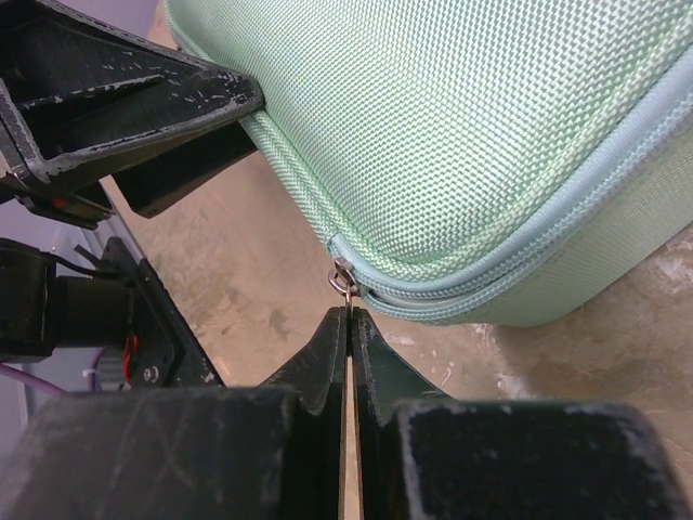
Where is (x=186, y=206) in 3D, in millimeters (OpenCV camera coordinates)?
(-149, -53, 375)

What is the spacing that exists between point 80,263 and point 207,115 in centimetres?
45.4

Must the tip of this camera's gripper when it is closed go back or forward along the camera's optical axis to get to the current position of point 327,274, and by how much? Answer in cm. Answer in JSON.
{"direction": "forward", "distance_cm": 10.4}

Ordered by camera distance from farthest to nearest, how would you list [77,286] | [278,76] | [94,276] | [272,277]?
[94,276]
[77,286]
[272,277]
[278,76]

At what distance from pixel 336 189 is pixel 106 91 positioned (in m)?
0.093

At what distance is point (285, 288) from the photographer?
0.277 metres

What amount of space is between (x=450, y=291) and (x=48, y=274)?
350 mm

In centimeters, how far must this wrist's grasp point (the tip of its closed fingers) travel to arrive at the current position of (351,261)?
3.4

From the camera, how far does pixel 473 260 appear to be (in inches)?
3.83

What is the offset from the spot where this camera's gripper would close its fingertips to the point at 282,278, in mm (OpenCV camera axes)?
(-47, -10, 131)

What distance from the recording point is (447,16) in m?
0.107

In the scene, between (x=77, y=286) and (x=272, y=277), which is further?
(x=77, y=286)

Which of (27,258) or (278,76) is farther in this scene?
(27,258)

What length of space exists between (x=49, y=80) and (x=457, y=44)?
0.470 feet

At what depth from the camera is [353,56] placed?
125 mm

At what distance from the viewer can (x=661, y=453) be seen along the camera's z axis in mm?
31

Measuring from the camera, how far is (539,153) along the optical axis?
0.090 metres

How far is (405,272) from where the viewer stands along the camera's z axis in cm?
10.8

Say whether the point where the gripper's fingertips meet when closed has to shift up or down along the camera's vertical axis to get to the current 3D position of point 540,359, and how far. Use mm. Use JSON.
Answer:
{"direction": "down", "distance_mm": 19}

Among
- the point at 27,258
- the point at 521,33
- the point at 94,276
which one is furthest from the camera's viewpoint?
the point at 94,276

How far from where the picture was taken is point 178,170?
8.14 inches

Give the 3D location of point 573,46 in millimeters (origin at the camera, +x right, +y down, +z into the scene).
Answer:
(45, -45, 87)

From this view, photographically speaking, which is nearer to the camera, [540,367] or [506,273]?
[506,273]

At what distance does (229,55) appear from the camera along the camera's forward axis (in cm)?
17.7

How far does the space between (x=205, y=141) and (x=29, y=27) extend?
7.5cm

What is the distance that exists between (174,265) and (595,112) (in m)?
0.360

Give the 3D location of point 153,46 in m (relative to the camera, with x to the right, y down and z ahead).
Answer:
(-0.075, -0.082, 0.157)
